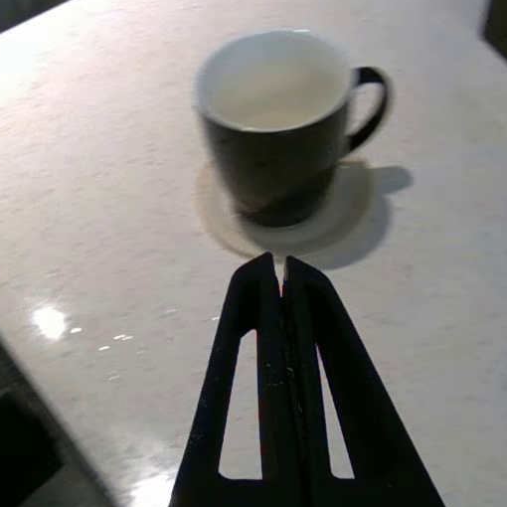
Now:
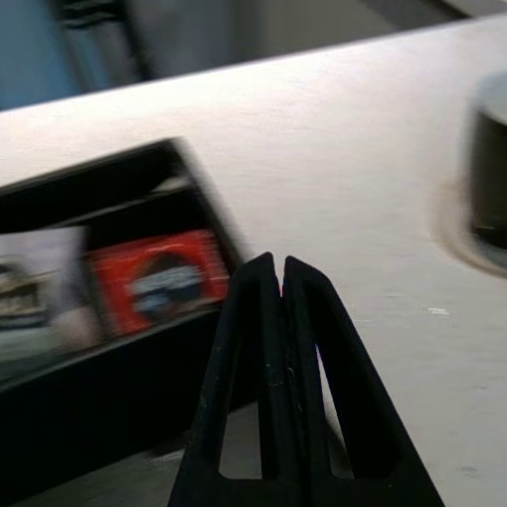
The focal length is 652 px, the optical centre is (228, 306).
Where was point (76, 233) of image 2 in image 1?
out of view
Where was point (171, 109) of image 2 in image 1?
out of view
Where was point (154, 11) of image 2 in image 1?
out of view
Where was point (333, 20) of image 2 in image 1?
out of view
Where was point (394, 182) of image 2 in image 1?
[157, 168]
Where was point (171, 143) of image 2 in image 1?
out of view
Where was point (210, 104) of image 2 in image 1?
out of view
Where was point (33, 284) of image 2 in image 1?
out of view
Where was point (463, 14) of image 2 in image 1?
out of view
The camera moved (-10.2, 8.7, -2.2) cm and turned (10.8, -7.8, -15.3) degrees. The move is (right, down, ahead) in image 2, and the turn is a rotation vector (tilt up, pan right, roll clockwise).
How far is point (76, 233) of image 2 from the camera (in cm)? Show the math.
Same point in image 1: out of view, so can't triangulate
Depth ≈ 34.4 cm
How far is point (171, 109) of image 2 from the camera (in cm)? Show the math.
Same point in image 1: out of view, so can't triangulate
Depth ≈ 60.3 cm
